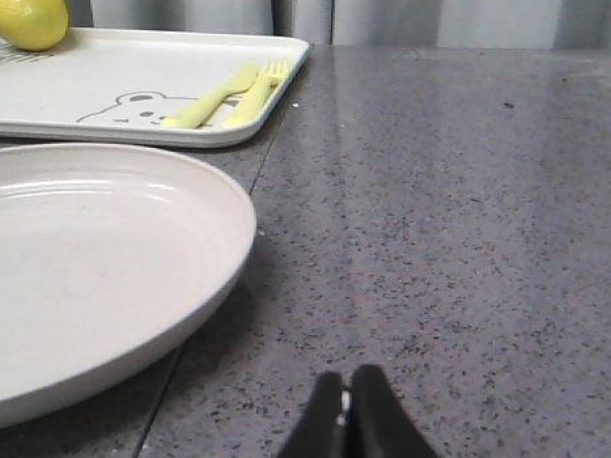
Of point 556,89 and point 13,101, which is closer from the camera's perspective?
point 13,101

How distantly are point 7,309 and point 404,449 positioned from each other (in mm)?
223

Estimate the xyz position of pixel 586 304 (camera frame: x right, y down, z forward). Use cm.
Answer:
(11.7, 3.1, 26.2)

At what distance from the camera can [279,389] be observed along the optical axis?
0.222 metres

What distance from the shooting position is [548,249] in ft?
0.989

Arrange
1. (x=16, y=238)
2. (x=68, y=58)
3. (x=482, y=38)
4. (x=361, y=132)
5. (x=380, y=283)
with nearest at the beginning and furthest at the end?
(x=380, y=283) → (x=16, y=238) → (x=361, y=132) → (x=68, y=58) → (x=482, y=38)

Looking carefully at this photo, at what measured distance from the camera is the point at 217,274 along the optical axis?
0.876ft

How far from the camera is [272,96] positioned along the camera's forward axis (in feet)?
1.542

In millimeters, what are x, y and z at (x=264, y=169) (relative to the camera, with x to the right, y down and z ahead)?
(-24, -36, 393)

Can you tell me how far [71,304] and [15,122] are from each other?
207mm

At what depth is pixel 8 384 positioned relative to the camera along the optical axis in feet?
0.736

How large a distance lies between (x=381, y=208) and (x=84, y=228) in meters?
0.149

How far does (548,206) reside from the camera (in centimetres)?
34.3

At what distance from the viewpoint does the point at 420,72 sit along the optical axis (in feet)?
1.926

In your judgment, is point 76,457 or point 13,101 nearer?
point 76,457

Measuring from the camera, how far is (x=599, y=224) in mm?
324

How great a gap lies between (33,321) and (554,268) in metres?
0.220

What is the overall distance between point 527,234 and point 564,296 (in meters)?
0.054

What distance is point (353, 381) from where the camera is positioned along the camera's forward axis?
0.107 m

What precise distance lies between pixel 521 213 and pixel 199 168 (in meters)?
0.168

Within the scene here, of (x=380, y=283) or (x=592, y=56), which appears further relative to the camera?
(x=592, y=56)

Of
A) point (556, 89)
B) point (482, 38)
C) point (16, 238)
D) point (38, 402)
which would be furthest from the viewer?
point (482, 38)

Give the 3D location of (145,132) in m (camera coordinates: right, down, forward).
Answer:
(-0.100, -0.060, 0.414)
